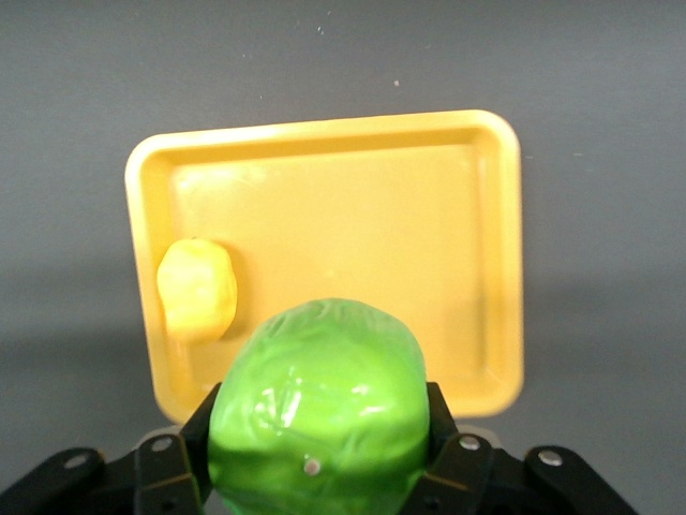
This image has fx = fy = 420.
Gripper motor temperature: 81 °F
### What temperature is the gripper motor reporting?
The gripper motor is reporting 81 °F.

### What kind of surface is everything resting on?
The surface is plain and dark grey, with a few tiny light specks on it.

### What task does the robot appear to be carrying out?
It seems to be moving a held object to or from a tray.

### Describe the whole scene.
A black gripper holds a shiny, rounded green object at the bottom of the view. Beyond it is a yellow rectangular tray with rounded corners, with a small yellow lumpy object near its left side. The background is a plain grey surface.

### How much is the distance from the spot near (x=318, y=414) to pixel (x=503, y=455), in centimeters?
5.2 centimetres

